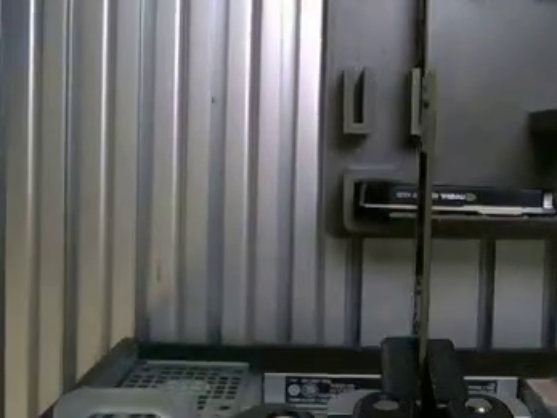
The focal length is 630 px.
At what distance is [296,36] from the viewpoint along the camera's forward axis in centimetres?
35.8

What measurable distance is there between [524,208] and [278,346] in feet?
0.520

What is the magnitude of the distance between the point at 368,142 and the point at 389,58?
0.049 m

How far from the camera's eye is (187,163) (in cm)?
36.7

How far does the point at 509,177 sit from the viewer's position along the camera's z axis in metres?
0.350

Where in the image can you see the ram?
[419,184]

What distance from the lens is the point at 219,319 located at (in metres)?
0.375

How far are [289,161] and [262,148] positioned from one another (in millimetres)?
17

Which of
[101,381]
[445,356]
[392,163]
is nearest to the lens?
[445,356]

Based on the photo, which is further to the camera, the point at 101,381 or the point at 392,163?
the point at 392,163

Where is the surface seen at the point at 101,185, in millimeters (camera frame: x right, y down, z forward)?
(-98, -13, 370)

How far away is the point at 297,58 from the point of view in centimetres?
35.9

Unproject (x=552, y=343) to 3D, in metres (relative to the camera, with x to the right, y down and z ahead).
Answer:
(0.164, 0.081, 0.365)

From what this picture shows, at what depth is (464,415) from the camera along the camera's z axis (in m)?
0.105

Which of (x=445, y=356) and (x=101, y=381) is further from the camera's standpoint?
(x=101, y=381)

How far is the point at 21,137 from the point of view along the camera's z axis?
1.216 ft

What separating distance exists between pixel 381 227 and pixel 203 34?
14.9 centimetres

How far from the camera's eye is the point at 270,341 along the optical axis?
0.375m
